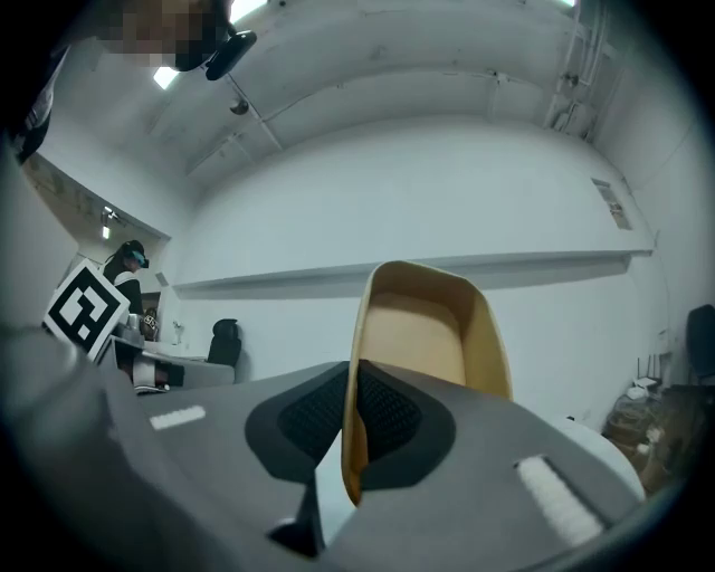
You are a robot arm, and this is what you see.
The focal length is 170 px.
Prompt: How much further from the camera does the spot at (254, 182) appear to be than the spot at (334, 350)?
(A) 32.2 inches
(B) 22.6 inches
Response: B

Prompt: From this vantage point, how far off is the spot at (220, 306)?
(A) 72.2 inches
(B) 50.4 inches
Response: B

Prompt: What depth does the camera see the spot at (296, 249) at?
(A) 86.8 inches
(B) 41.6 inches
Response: B

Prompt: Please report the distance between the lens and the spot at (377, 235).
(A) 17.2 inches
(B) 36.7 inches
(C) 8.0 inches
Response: B

